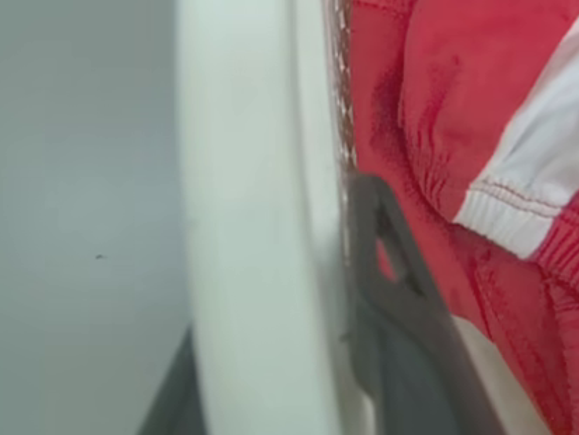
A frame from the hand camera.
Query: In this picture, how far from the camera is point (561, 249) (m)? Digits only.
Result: 0.154
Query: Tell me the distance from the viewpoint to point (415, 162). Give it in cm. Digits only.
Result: 15.4
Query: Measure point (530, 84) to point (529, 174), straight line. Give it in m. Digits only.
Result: 0.020
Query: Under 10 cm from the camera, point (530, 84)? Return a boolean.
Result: false
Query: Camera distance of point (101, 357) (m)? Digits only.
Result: 0.214
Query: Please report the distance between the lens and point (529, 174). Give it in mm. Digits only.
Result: 146
